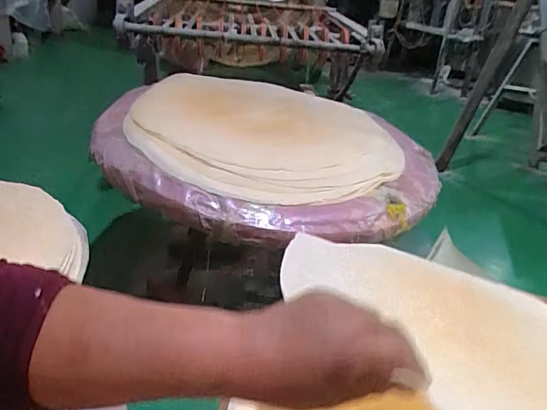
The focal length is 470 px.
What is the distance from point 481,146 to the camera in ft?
8.175

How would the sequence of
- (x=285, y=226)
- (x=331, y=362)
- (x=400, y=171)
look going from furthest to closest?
(x=400, y=171)
(x=285, y=226)
(x=331, y=362)

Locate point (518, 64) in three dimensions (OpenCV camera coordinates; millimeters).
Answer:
(1301, -743, 2470)

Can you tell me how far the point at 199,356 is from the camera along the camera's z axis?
0.319m

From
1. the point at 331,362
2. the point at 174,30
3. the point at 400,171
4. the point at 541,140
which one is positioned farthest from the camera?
the point at 541,140

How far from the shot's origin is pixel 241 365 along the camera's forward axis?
0.310m

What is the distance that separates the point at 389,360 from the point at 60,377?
0.218 metres

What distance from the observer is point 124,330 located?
1.088 ft

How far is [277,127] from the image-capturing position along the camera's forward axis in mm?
1110

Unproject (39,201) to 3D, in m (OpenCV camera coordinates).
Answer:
(-0.439, -0.006, 0.871)

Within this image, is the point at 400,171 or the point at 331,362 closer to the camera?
the point at 331,362

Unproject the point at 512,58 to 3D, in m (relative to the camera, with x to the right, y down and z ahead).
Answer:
(1.247, -0.765, 2.436)

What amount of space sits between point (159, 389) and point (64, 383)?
63 millimetres

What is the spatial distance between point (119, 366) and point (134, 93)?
947 millimetres

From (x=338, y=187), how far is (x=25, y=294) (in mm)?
680

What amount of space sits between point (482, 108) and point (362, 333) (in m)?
2.699

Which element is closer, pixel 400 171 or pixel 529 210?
pixel 400 171

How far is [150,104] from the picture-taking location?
1.129 meters

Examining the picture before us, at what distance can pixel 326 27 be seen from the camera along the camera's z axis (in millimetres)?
1709

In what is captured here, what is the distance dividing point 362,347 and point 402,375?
0.031 metres

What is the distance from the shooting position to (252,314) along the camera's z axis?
0.338 metres

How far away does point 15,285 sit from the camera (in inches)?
12.89

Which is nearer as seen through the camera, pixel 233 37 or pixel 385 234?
pixel 385 234
